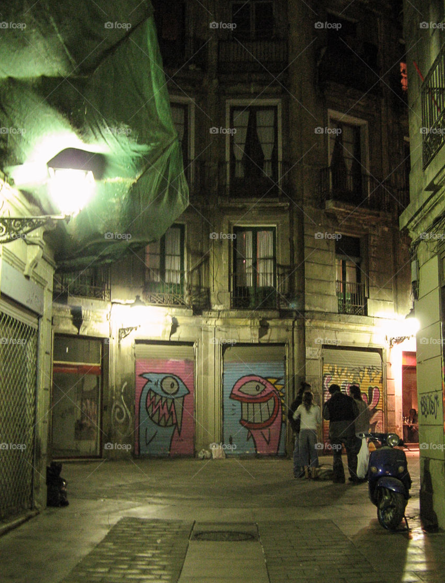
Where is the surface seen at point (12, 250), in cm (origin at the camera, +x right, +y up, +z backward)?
(-247, 49, -781)

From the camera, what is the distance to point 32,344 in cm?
894

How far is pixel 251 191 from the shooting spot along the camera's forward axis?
2189 centimetres

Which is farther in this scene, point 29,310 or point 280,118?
point 280,118

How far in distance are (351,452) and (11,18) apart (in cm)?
978

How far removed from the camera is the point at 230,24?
2273 cm

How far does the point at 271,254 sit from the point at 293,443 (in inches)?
240

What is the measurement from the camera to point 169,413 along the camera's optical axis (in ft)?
67.2

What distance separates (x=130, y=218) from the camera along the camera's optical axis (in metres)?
9.74

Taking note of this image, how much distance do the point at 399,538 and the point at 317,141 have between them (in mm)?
16755

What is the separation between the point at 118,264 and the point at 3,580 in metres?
15.6

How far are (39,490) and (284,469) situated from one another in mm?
8378

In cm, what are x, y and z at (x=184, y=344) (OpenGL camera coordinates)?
(-121, -167, -2096)

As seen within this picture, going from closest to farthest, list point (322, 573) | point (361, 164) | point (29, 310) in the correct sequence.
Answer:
point (322, 573), point (29, 310), point (361, 164)

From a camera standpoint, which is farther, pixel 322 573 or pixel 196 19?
pixel 196 19

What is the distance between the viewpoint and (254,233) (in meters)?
22.0

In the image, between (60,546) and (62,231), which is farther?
(62,231)

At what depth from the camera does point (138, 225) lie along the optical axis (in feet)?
33.2

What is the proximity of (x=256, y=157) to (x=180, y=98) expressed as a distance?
3.19 meters

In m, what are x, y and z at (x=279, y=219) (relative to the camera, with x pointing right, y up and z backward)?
(1.85, 2.34, -21.72)

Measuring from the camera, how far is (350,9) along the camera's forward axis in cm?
2363

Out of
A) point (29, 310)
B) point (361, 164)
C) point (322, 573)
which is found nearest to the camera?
point (322, 573)

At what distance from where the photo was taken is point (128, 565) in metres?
5.95
